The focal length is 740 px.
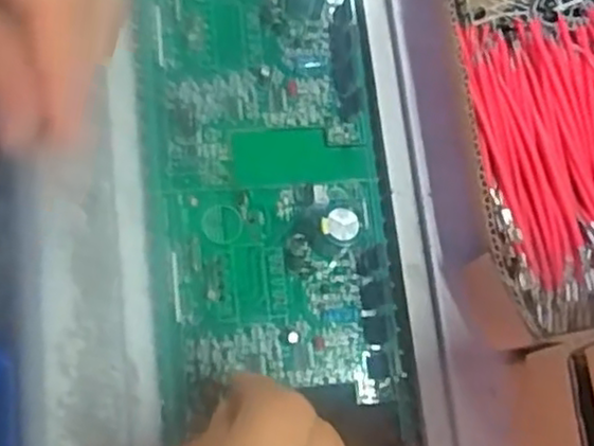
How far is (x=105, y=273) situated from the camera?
0.29m

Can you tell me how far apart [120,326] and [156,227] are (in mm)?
45

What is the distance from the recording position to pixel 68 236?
28.8 centimetres

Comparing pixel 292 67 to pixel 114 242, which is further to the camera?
pixel 292 67

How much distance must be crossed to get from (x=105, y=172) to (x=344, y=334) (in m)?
0.12

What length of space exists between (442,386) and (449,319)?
2.7cm

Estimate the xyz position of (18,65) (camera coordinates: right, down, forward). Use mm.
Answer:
(-77, -44, 207)

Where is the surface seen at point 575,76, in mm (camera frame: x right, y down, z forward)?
(116, -61, 307)

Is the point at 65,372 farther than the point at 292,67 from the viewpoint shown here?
No

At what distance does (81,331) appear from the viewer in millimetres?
280

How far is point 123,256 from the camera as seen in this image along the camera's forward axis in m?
0.29

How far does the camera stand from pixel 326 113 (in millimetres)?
326

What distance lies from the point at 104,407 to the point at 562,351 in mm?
169

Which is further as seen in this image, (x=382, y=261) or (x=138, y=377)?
(x=382, y=261)

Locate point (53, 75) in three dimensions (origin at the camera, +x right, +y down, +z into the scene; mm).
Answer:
(-67, -40, 205)

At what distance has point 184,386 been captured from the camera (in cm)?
29.1

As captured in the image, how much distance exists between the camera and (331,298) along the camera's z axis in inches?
12.09

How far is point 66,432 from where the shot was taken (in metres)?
0.27

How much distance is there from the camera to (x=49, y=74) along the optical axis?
0.20 metres

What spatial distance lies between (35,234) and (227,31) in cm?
12.3

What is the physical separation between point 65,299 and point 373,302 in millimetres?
123
